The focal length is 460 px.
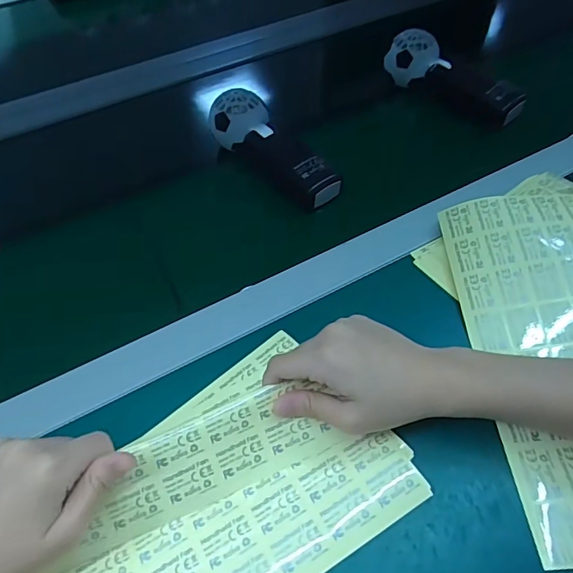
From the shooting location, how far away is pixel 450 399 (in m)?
0.281

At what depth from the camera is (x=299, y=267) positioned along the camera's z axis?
0.402 meters

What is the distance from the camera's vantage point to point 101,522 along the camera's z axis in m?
0.269

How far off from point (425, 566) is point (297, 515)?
7.7cm

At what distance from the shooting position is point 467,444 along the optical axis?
11.91 inches

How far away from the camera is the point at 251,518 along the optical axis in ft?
0.919

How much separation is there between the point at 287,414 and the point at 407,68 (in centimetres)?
44.7

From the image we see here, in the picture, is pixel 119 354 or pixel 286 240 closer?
pixel 119 354

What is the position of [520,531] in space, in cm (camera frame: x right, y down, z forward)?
(13.6, 14.3, 27.0)

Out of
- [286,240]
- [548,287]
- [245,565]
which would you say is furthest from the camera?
[286,240]

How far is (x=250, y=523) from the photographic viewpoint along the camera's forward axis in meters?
0.278

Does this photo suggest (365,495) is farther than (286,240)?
No

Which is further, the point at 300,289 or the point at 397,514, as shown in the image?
the point at 300,289

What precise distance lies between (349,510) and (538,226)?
0.871ft

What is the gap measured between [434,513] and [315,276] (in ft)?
0.636

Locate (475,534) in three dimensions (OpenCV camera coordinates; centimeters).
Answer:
(11.0, 14.4, 27.1)

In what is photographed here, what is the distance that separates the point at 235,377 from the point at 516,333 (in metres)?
0.210

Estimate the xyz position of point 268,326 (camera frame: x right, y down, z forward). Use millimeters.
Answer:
(-14, 32, 369)

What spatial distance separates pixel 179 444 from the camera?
11.08 inches

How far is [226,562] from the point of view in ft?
0.873

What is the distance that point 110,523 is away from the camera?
0.271 m

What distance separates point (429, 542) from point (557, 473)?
0.092m

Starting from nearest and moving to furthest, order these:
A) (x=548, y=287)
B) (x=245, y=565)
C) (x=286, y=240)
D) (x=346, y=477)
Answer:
1. (x=245, y=565)
2. (x=346, y=477)
3. (x=548, y=287)
4. (x=286, y=240)
